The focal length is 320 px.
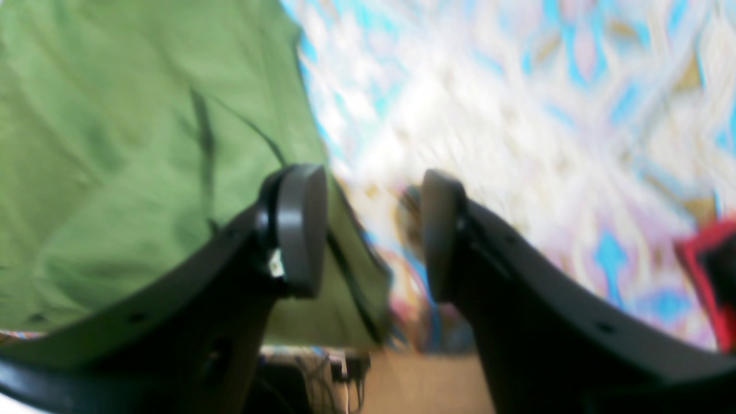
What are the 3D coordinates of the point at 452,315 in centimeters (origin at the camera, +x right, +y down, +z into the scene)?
(4.5, 5.6, 16.5)

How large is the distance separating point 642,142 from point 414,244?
110 mm

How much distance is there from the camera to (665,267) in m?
0.14

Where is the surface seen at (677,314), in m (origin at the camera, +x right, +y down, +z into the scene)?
(0.138, 0.048, 0.138)

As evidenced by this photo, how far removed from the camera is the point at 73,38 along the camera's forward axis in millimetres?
219

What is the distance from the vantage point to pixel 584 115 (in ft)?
0.46

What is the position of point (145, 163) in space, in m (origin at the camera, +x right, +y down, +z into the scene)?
(-0.146, -0.029, 0.207)

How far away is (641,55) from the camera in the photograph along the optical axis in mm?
132

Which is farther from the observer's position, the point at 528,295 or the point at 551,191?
the point at 551,191

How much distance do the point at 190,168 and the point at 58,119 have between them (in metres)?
0.12

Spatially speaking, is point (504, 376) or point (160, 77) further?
point (160, 77)

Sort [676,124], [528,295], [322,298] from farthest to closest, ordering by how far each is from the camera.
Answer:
[322,298] → [676,124] → [528,295]

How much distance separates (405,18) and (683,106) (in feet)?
0.42

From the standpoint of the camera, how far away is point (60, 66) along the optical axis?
8.86 inches

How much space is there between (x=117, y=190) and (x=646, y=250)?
1.001 ft

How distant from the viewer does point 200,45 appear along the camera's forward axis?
19.0 centimetres

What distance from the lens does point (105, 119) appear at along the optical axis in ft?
0.71

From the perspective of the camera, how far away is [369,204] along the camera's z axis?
0.17 meters

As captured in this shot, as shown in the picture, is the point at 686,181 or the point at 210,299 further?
the point at 686,181

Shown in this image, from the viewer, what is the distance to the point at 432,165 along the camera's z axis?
160 mm

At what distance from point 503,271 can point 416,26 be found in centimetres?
13.5

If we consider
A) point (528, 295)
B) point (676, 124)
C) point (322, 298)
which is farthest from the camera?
point (322, 298)

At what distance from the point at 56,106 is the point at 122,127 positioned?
0.220 ft
